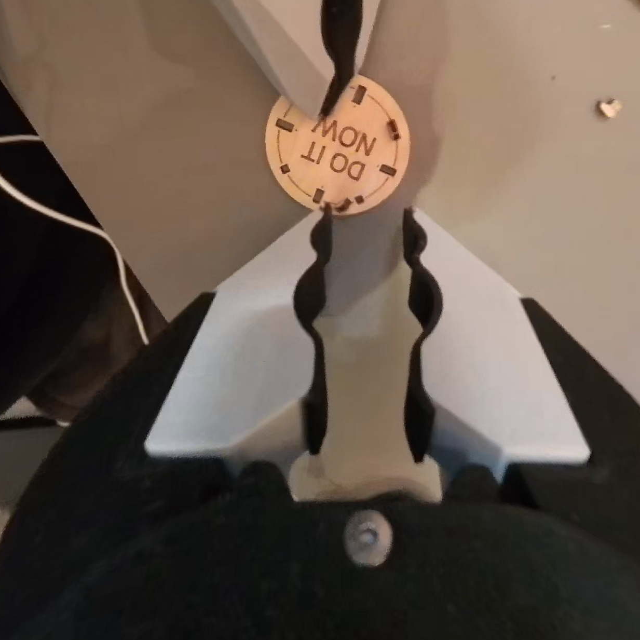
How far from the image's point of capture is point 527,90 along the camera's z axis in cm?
12.7

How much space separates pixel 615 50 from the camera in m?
0.115

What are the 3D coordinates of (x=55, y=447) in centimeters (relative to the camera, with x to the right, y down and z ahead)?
(-3.9, 1.8, 7.3)

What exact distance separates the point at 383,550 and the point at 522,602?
0.016 m

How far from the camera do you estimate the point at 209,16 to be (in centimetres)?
12.6

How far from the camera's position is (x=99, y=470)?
7.0cm

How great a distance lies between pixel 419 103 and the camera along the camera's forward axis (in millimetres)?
134

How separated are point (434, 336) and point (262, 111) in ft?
0.355

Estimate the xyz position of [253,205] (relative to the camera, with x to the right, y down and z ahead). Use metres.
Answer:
(-0.025, -0.048, 0.167)

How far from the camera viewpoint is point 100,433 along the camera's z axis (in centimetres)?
7.4

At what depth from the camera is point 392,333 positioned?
0.199 meters

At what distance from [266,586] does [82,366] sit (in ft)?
0.896

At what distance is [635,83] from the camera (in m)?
0.120

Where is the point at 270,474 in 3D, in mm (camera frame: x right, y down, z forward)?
(-6, 21, 65)

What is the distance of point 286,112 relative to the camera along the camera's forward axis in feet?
0.459
